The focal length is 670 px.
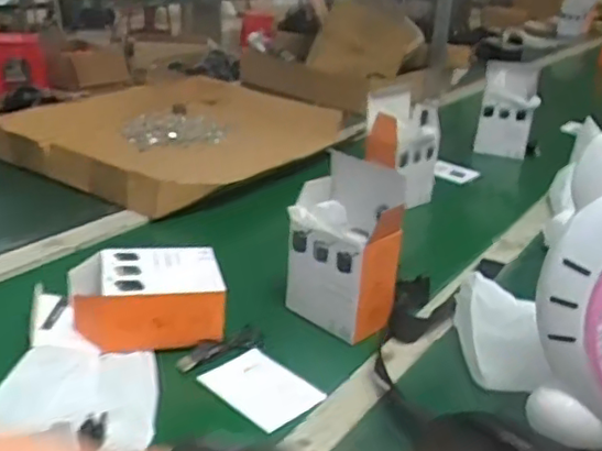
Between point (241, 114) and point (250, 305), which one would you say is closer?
point (250, 305)

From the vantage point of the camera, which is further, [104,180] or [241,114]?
[241,114]

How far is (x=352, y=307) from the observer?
679 mm

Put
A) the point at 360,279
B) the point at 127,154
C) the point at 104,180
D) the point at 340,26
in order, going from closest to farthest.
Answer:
the point at 360,279, the point at 104,180, the point at 127,154, the point at 340,26

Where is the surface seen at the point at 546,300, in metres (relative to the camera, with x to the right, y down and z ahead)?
(0.198, 0.061, 0.532)

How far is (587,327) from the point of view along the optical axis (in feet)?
1.665

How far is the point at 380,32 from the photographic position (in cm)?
163.8

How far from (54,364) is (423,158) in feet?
2.164

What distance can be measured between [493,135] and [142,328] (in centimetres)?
98.2

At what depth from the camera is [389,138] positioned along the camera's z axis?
3.324 feet

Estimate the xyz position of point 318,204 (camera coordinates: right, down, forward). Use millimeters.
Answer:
(18, -22, 688)

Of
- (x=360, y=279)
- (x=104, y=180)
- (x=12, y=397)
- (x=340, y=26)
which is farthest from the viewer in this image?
(x=340, y=26)

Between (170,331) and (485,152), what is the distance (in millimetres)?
989

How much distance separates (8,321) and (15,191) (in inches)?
17.47

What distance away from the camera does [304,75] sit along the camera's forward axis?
5.654 feet

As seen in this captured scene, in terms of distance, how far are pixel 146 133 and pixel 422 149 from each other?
52.9 centimetres

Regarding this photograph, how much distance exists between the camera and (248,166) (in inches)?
47.99

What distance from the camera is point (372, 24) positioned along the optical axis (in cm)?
162.4

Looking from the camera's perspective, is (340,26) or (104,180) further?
(340,26)

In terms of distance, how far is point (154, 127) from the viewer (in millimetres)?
1289

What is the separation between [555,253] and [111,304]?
41.3 centimetres

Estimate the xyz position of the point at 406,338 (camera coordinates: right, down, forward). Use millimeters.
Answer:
(112, 119, 702)

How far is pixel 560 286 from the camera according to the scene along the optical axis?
0.521 meters
